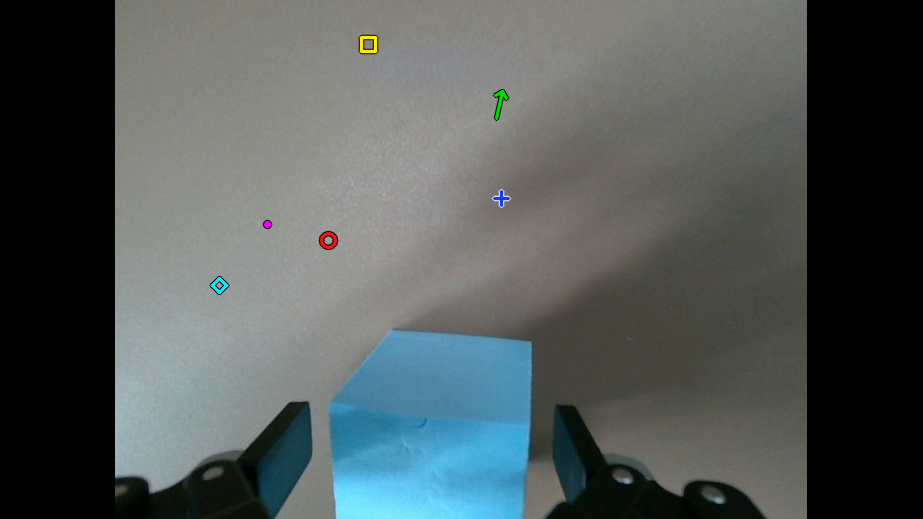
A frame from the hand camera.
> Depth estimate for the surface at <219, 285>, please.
0.193 m
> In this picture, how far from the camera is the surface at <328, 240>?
0.179 m
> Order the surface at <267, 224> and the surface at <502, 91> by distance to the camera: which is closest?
The surface at <502, 91>
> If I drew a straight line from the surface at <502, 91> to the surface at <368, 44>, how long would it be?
0.055 m
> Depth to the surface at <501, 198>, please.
0.163 m
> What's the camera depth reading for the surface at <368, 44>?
0.159 m
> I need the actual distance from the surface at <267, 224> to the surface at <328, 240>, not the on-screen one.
0.029 m
